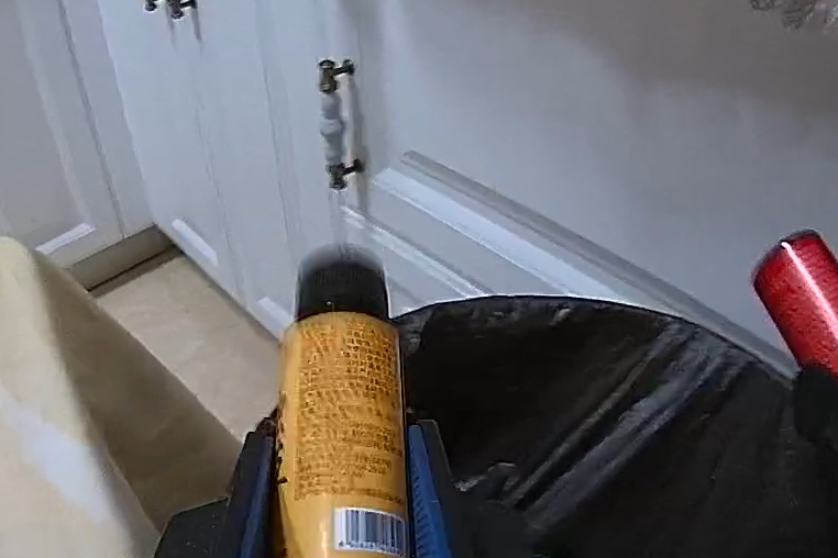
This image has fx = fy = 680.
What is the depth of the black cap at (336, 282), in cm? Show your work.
Real size ≈ 1.8 cm
Edge pixels: (298, 282), (385, 283)
Apparent size = √((385 − 298)² + (283 − 282)²) = 87 px
Distance = focal length × real size / apparent size = 680 × 1.8 / 87 = 14.1 cm
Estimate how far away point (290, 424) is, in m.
0.117
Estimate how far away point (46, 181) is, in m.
1.041
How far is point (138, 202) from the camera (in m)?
1.174
